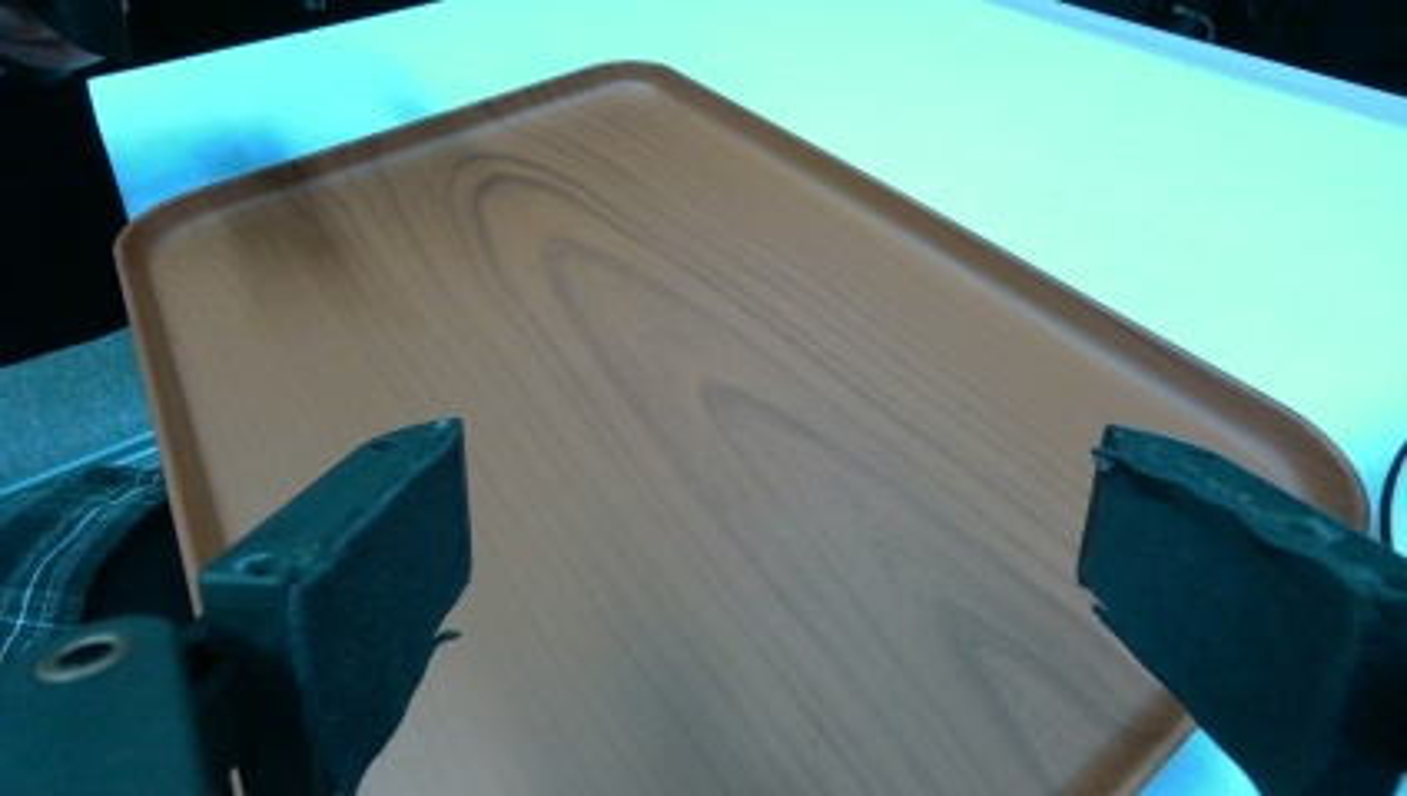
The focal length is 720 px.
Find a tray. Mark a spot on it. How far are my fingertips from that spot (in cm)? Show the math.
Where the fingertips would meet: pixel (758, 453), depth ≈ 11.2 cm
Tray: pixel (665, 412), depth ≈ 22.6 cm
Ahead = object depth - fingertip depth = 22.6 - 11.2 = 11.4 cm
Right of the fingertips ≈ -2.0 cm
Down from the fingertips ≈ -0.4 cm
Straight-line distance = √(ahead² + right² + down²) = √(11.4² + (-2.0)² + (-0.4)²) = 11.6 cm
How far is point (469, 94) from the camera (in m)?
0.40
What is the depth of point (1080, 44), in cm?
40.2
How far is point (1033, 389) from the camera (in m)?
0.22
